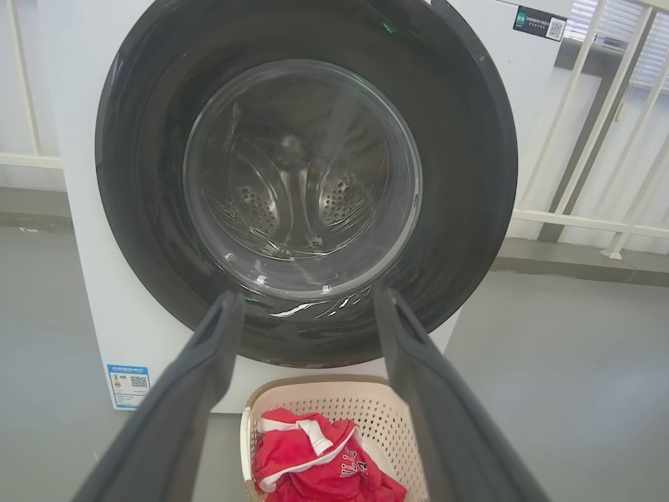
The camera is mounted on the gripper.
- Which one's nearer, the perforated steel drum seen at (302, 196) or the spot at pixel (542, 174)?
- the perforated steel drum seen at (302, 196)
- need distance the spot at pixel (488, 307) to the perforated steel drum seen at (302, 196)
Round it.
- 101 cm
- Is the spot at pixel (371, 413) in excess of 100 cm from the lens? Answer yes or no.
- no
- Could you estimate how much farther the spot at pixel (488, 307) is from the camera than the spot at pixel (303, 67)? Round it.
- 86 cm
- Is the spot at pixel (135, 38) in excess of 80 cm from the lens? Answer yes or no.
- no
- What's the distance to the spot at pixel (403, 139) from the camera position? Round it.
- 44 cm
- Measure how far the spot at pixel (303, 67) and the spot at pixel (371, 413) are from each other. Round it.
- 60 cm
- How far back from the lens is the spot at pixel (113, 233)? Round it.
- 44 cm
